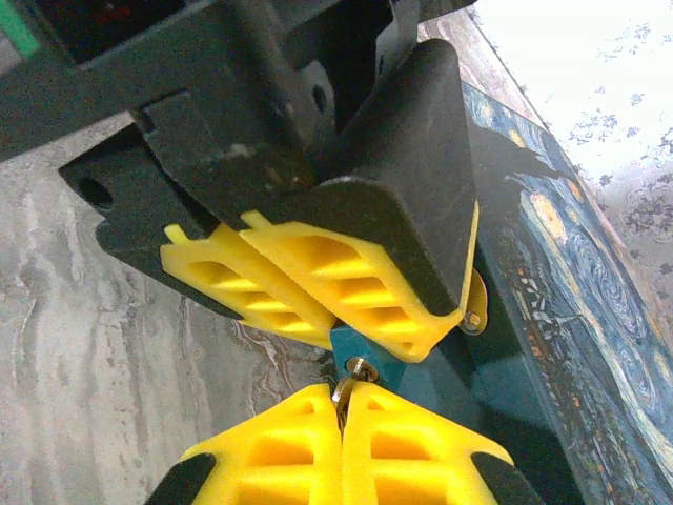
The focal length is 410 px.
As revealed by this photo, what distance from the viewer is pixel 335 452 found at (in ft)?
0.211

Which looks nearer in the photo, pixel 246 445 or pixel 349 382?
pixel 246 445

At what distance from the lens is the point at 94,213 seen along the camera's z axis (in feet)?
0.457

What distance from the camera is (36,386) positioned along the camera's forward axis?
0.110 meters

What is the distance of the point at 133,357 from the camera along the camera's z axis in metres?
0.127

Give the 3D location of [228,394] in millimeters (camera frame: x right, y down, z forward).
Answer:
(-37, 48, 138)

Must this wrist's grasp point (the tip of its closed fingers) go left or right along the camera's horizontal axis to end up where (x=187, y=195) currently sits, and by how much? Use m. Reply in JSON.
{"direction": "left", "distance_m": 0.023}

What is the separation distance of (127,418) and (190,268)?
0.072m

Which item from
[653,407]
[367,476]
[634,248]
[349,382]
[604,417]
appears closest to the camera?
[367,476]

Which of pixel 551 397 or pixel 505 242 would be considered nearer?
pixel 551 397

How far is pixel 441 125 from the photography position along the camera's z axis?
6.3 cm

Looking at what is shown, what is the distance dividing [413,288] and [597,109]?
50.3 cm

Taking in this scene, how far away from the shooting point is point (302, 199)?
0.157ft

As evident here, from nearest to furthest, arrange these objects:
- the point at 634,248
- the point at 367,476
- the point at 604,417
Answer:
the point at 367,476 < the point at 604,417 < the point at 634,248

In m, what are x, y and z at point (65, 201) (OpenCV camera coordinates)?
(-0.091, -0.017, 0.136)

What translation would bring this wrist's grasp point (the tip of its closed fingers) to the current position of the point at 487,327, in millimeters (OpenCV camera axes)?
(41, -14, 21)

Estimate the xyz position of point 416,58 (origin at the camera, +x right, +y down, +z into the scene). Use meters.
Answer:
(0.014, -0.036, 0.075)

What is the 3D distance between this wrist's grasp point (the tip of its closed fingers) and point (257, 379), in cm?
6.2

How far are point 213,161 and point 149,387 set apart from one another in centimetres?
10.6

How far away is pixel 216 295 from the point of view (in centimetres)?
8.4

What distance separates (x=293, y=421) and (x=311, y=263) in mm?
31

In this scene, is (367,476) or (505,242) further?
(505,242)

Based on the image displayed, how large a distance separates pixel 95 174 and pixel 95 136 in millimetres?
112

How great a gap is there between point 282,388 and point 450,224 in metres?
0.107

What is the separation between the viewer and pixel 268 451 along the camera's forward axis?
0.239ft

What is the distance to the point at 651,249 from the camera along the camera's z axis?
45.0cm

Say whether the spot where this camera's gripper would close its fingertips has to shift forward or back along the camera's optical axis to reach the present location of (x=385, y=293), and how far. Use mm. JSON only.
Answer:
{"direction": "back", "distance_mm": 24}
